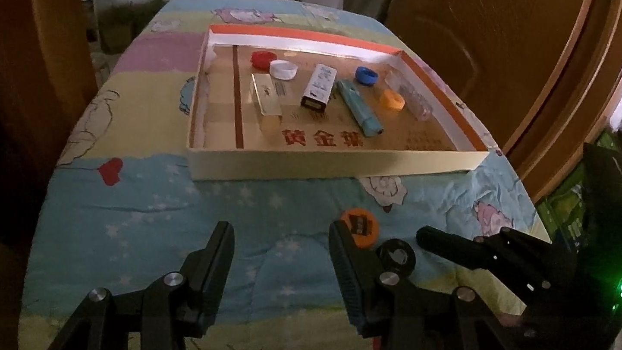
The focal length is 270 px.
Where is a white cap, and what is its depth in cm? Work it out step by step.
Pixel: (280, 68)
Edges: (269, 67), (296, 72)
Apparent size = √((296 - 269)² + (72 - 67)²) = 27 px
Physical size ≈ 3.0 cm
Distance from the camera = focal length × physical size / apparent size = 270 × 3.0 / 27 = 30.0 cm
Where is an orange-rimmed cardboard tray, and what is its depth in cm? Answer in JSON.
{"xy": [225, 154], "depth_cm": 16.5}
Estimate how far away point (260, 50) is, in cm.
33.0
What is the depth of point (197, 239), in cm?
15.2
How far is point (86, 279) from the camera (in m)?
0.11
